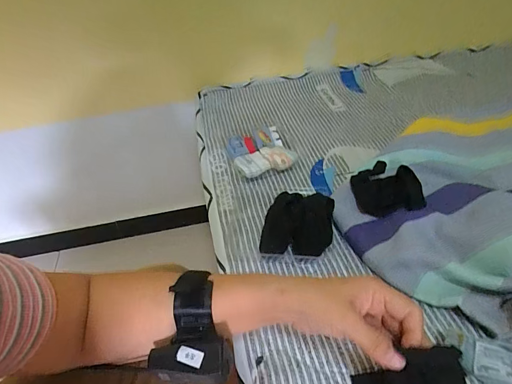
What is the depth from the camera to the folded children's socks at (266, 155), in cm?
59.5
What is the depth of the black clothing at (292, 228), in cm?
45.6
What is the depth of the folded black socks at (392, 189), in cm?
47.4
